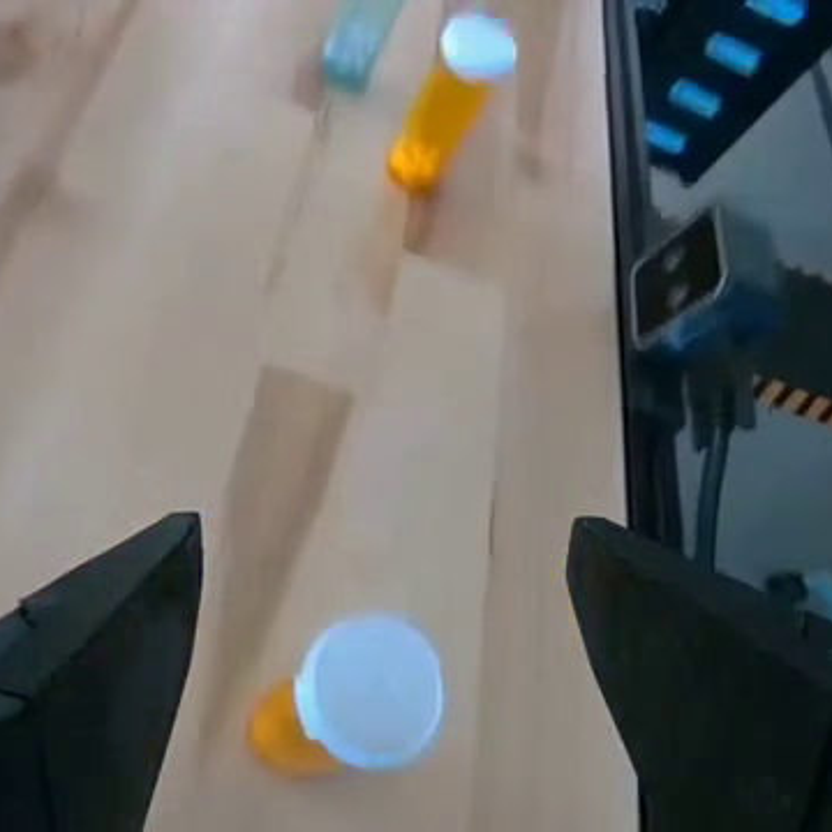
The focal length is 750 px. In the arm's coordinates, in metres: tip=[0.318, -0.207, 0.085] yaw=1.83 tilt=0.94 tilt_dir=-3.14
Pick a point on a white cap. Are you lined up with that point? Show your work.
White cap: pixel (340, 696)
Where the gripper would land if lowered straight down: (239, 697)
Gap right in the image ≈ 0.005 m
Gap up in the image ≈ -0.014 m
Image right, in the arm's axes = (cos(yaw), sin(yaw)) = (cos(1.83), sin(1.83)) = (-0.256, 0.967)
Image up, in the arm's axes = (-sin(yaw), cos(yaw)) = (-0.967, -0.256)
Move = gap right · image right + gap up · image up = 0.005 · (-0.256, 0.967) + (-0.014) · (-0.967, -0.256) = (0.012, 0.008) m
Goal = tip + move = (0.318, -0.207) + (0.012, 0.008) = (0.330, -0.199) m
Length of the move = √(0.012² + 0.008²) = 0.014 m
Lined up (within 0.02 m)? 0.014 < 0.02, so yes
